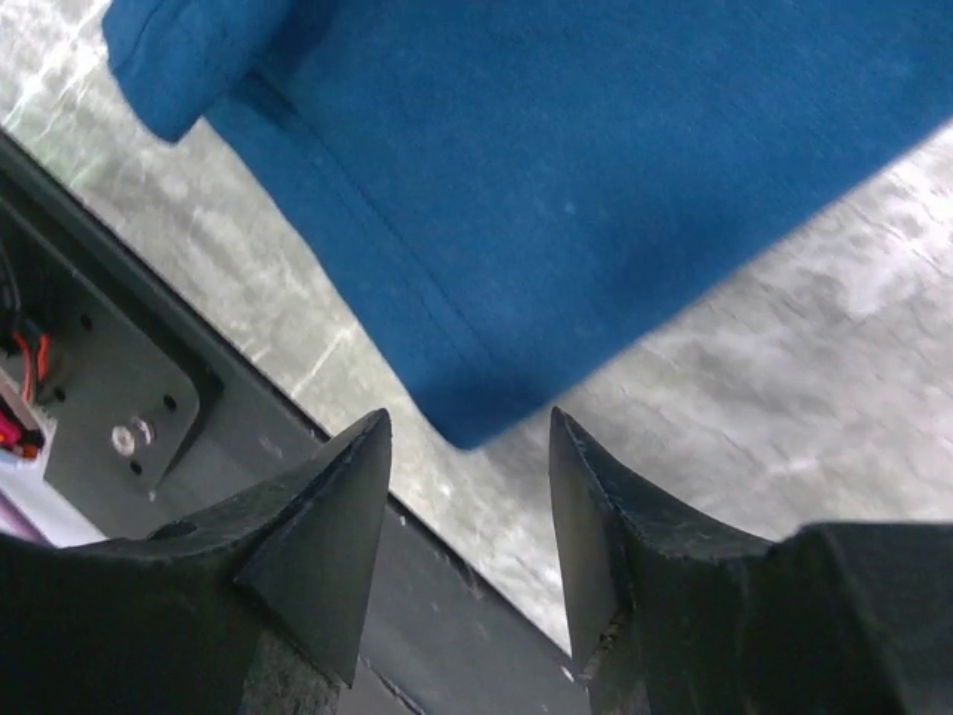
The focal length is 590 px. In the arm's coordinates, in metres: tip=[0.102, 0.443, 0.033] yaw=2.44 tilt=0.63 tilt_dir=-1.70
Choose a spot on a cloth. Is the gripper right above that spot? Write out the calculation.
Cloth: pixel (517, 179)
Going straight down, the gripper lands at: (489, 403)
Gap right in the picture ≈ 0.007 m
Gap up in the picture ≈ 0.060 m
Picture right, in the arm's axes = (cos(yaw), sin(yaw)) = (cos(2.44), sin(2.44)) = (-0.764, 0.645)
Picture up, in the arm's axes = (-sin(yaw), cos(yaw)) = (-0.645, -0.764)
Move = gap right × picture right + gap up × picture up = 0.007 × (-0.764, 0.645) + 0.060 × (-0.645, -0.764) = (-0.044, -0.041) m
Goal = tip + move = (0.102, 0.443) + (-0.044, -0.041) = (0.058, 0.402) m
Distance to move = √((-0.044)² + (-0.041)²) = 0.060 m
Lined up (within 0.02 m)? 0.060 ≥ 0.02, so no
